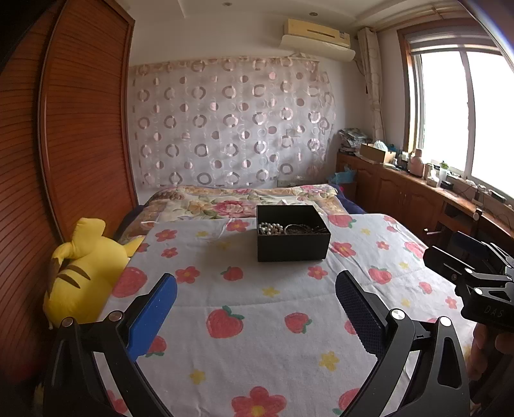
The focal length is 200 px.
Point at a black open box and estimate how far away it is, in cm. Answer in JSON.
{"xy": [293, 245], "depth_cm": 32.8}
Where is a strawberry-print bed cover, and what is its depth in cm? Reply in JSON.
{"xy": [250, 298], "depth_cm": 26.9}
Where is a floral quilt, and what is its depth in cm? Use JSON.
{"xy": [241, 199], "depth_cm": 134.8}
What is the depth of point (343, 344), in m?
0.190
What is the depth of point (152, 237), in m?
0.410
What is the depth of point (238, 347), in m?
0.197
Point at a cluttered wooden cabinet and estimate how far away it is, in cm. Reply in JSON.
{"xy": [401, 186], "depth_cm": 127.0}
